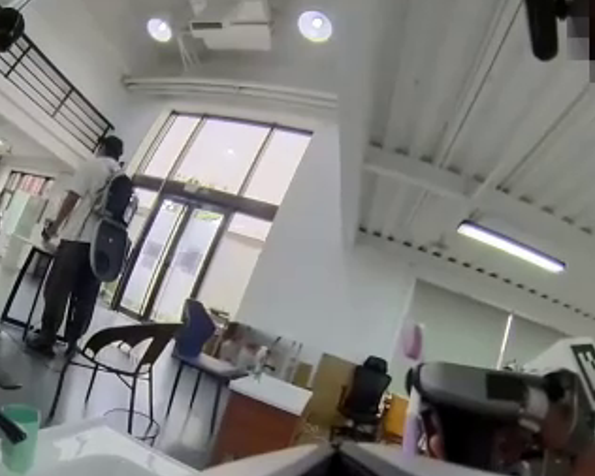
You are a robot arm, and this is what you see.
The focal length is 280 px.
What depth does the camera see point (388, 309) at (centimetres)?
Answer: about 396 cm
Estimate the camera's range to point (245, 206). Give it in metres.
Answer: about 5.03 m
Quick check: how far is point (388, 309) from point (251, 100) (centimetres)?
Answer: about 474 cm
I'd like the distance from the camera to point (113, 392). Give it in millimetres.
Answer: about 1637 mm
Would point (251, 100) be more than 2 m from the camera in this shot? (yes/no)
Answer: yes
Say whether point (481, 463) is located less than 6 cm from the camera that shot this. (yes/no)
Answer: no
